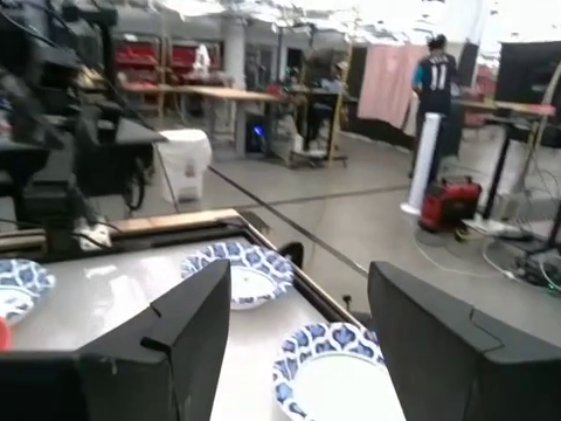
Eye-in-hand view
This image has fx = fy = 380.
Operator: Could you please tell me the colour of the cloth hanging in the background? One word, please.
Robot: Pink
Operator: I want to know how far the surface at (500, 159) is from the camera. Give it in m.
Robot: 2.94 m
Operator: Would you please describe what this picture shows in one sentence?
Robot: Two dark gripper fingers reach over a light tabletop holding blue-and-white patterned plates, with a person standing in a cluttered workshop-like space in the background.
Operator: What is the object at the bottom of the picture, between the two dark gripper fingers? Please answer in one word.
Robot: Plate
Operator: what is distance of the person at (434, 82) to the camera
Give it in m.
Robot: 3.20 m
